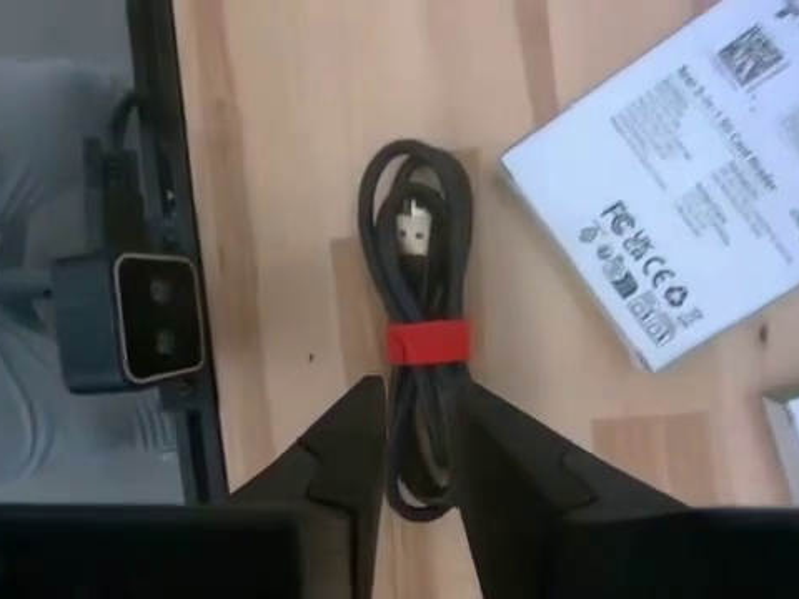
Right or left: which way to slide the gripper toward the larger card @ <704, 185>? right
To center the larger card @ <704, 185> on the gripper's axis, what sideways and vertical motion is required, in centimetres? 9.2 cm right, 3.2 cm up
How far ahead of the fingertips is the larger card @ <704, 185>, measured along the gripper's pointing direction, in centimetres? 6.8 cm
